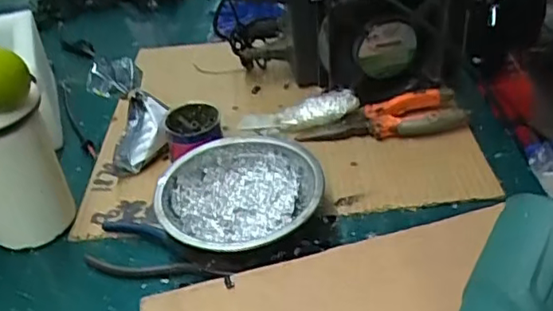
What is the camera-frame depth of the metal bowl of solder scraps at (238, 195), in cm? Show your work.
Edges: (153, 198), (325, 188)
Physical span across the line of sight ~ 13.7 cm
Span in the image = sqrt((325 - 153)**2 + (198 - 188)**2) = 172 px
Focal length ~ 590 px
Distance = focal length * physical span / span in the image = 590 * 13.7 / 172 = 47.0 cm
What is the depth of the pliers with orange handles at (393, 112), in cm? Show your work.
Edges: (294, 138), (466, 109)
Physical span across the line of sight ~ 16.4 cm
Span in the image = sqrt((466 - 294)**2 + (138 - 109)**2) = 174 px
Distance = focal length * physical span / span in the image = 590 * 16.4 / 174 = 55.6 cm
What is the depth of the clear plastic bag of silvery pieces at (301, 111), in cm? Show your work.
Edges: (238, 128), (355, 95)
Physical span across the line of sight ~ 11.9 cm
Span in the image = sqrt((355 - 238)**2 + (128 - 95)**2) = 122 px
Distance = focal length * physical span / span in the image = 590 * 11.9 / 122 = 57.5 cm
